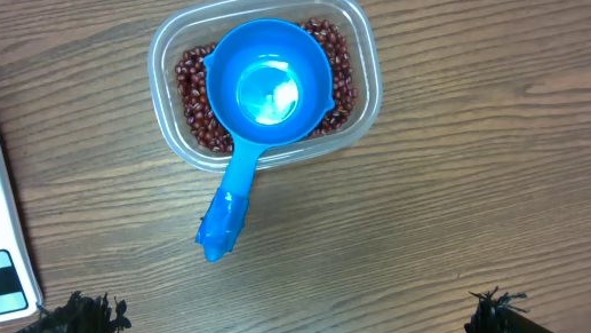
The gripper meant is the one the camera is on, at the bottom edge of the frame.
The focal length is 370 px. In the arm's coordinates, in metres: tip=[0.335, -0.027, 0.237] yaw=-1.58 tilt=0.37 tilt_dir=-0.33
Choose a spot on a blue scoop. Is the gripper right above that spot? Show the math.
Blue scoop: pixel (269, 71)
Spot straight below the gripper: (261, 201)
Offset right in the image ≈ 0.004 m
Offset up in the image ≈ 0.107 m
Image right, in the arm's axes = (cos(yaw), sin(yaw)) = (cos(-1.58), sin(-1.58)) = (-0.009, -1.000)
Image up, in the arm's axes = (-sin(yaw), cos(yaw)) = (1.000, -0.009)
Move = offset right × image right + offset up × image up = 0.004 × (-0.009, -1.000) + 0.107 × (1.000, -0.009) = (0.107, -0.005) m
Target = tip + move = (0.335, -0.027) + (0.107, -0.005) = (0.442, -0.032) m
Distance to move = √(0.107² + (-0.005)²) = 0.107 m
Lined up (within 0.02 m)? 0.107 ≥ 0.02, so no
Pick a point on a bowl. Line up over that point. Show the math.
Bowl: pixel (196, 26)
Spot straight below the gripper: (261, 201)
Offset right in the image ≈ -0.049 m
Offset up in the image ≈ 0.131 m
Image right, in the arm's axes = (cos(yaw), sin(yaw)) = (cos(-1.58), sin(-1.58)) = (-0.009, -1.000)
Image up, in the arm's axes = (-sin(yaw), cos(yaw)) = (1.000, -0.009)
Move = offset right × image right + offset up × image up = -0.049 × (-0.009, -1.000) + 0.131 × (1.000, -0.009) = (0.131, 0.048) m
Target = tip + move = (0.335, -0.027) + (0.131, 0.048) = (0.466, 0.021) m
Distance to move = √(0.131² + 0.048²) = 0.140 m
Lined up before the move (within 0.02 m)? 0.140 ≥ 0.02, so no
